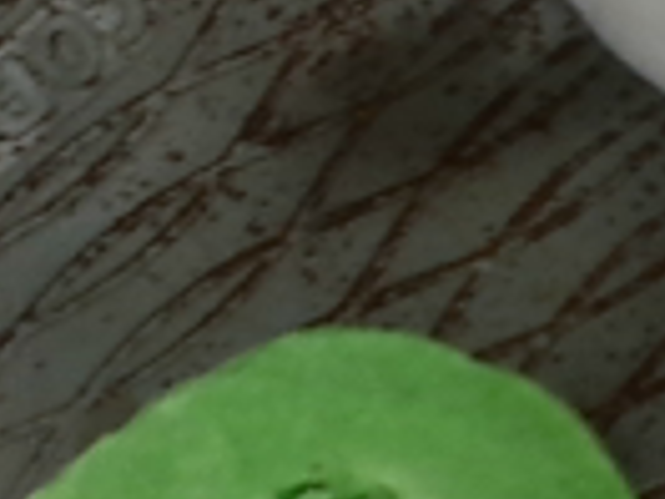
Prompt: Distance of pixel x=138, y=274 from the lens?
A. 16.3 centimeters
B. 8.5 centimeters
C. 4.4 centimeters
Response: A

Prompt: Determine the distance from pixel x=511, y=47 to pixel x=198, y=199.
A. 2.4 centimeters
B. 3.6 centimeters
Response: B

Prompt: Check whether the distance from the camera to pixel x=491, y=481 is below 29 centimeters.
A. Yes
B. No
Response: A

